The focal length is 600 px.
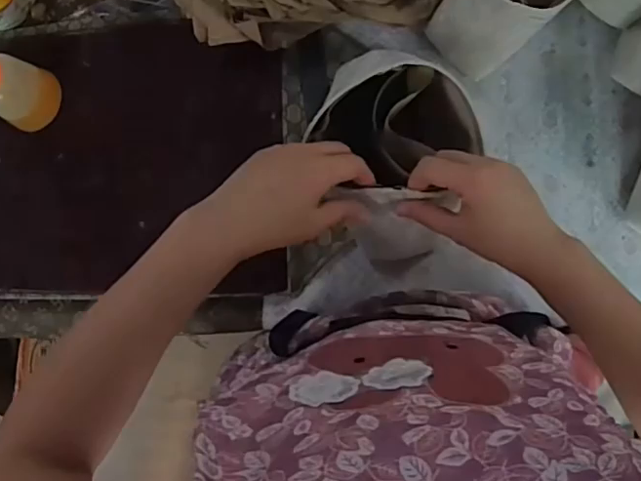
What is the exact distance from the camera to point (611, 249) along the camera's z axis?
24.22 inches

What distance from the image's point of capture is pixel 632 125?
610 millimetres

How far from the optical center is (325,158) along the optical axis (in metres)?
0.448

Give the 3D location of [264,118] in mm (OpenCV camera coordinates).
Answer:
(-58, -124, 605)

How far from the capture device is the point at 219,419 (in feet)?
0.990

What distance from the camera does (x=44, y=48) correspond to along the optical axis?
1.957 feet

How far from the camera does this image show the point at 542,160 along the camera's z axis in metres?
0.615

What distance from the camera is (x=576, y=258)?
1.350 feet

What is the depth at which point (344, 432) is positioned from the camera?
0.263 metres

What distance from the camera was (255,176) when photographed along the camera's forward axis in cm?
42.7
